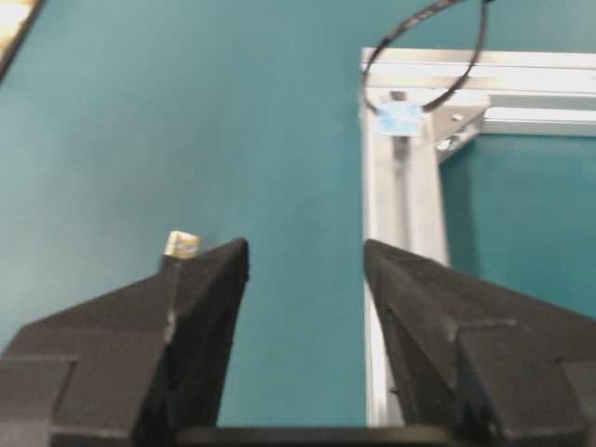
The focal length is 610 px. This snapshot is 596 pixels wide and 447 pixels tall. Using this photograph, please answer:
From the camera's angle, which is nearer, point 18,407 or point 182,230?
point 18,407

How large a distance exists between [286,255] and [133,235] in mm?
70

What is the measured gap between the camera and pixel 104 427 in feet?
0.256

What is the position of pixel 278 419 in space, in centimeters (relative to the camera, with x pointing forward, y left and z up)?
(22.9, 0.6, -7.1)

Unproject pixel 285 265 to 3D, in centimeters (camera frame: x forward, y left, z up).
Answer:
(26.5, 0.4, -1.5)

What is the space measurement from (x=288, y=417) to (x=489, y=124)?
0.169 metres

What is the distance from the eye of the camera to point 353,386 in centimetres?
23.5

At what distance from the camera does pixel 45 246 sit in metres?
0.272

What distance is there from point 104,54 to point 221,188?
120 mm

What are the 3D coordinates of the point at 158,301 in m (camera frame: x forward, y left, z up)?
(0.102, 0.023, -0.012)

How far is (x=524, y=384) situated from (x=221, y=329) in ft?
0.229

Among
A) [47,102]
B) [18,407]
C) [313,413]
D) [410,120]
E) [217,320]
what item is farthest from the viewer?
[47,102]

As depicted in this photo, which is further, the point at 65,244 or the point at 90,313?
the point at 65,244

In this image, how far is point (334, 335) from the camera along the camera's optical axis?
0.809 feet

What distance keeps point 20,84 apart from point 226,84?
4.44 inches

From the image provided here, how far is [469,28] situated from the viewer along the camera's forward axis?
346 mm

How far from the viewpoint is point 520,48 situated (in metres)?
0.336

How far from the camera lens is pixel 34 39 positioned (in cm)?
35.0

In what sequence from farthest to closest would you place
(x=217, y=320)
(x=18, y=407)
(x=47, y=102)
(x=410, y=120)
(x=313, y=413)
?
1. (x=47, y=102)
2. (x=410, y=120)
3. (x=313, y=413)
4. (x=217, y=320)
5. (x=18, y=407)

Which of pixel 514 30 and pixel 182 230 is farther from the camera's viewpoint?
pixel 514 30

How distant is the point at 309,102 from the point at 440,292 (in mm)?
226

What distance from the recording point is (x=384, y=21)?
1.151 feet

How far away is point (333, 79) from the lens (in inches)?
12.83
